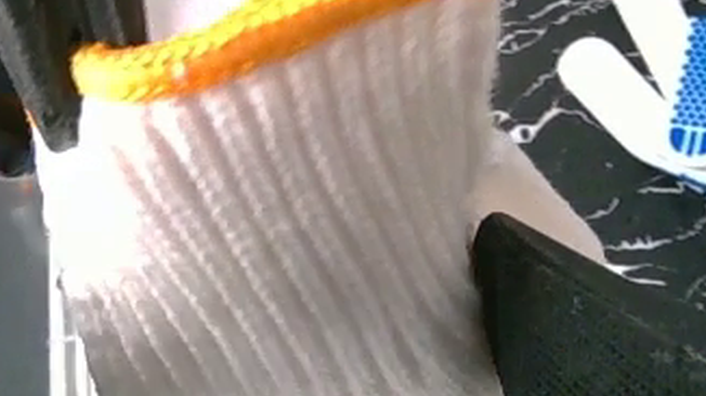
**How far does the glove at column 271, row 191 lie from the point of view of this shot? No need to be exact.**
10 centimeters

